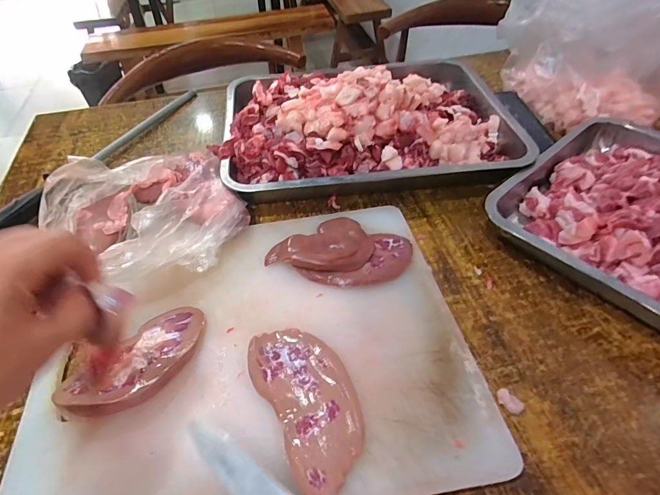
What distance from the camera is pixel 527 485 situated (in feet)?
0.976

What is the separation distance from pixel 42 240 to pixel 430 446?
0.299 meters

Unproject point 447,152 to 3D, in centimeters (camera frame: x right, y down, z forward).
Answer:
(14.7, -12.2, 50.2)

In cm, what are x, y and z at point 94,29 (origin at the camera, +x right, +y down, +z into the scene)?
(-129.9, -119.6, 195.3)

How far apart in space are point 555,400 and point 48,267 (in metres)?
0.389

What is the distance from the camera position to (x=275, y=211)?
47.9 cm

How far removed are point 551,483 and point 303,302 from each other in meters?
0.238

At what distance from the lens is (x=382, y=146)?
490mm

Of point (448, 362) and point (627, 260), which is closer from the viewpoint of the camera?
point (448, 362)

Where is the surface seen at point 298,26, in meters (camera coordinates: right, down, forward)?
(-0.146, -0.971, 1.660)

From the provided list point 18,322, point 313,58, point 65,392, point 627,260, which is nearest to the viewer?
point 18,322

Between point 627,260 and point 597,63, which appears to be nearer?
point 627,260

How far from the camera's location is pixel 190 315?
1.171 feet

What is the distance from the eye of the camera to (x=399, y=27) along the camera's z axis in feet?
3.320

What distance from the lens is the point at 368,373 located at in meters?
0.336

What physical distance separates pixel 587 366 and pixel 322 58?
236.7 cm

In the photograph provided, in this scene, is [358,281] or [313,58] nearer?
[358,281]

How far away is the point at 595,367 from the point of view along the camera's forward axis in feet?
1.187

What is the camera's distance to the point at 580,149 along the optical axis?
1.756 feet

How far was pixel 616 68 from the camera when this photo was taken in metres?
0.564

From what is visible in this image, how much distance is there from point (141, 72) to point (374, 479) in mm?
888

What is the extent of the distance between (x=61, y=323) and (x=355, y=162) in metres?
0.372

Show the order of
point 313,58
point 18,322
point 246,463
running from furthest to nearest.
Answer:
point 313,58
point 246,463
point 18,322
